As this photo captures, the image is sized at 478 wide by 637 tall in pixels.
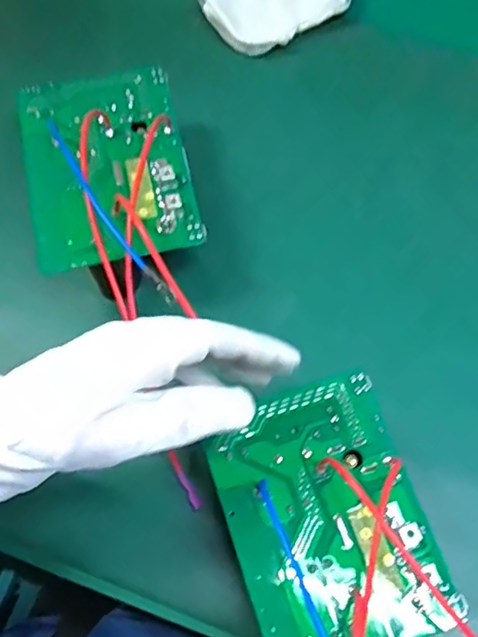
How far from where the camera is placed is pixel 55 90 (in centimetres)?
45.8

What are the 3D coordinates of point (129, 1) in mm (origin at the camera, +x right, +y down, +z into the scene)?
(-95, -276, 560)

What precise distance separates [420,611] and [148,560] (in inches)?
7.04

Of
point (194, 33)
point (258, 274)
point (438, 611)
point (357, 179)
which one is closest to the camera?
point (438, 611)

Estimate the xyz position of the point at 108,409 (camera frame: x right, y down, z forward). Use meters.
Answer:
(-0.060, 0.043, 0.261)

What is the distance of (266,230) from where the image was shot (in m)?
0.47

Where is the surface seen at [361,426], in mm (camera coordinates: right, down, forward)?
(75, 67, 337)

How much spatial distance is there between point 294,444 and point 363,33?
0.39 m

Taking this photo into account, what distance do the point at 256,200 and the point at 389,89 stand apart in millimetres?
158

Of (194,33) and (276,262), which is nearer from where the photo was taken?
(276,262)

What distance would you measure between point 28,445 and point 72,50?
0.39 m

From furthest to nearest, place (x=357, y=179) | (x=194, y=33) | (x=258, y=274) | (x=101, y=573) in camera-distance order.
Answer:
(x=194, y=33) > (x=357, y=179) > (x=258, y=274) > (x=101, y=573)

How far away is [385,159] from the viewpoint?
0.50m

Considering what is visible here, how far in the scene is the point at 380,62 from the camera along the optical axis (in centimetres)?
52.7

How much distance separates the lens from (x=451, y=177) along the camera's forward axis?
0.48 metres

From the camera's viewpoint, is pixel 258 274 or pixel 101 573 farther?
pixel 258 274

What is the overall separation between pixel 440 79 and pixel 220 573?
447 mm

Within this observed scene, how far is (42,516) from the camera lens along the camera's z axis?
37.8cm

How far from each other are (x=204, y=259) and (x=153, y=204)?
0.172 ft

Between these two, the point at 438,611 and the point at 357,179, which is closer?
the point at 438,611

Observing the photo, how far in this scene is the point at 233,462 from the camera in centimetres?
32.8

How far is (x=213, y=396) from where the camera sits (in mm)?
272

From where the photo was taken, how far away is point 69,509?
1.250 ft
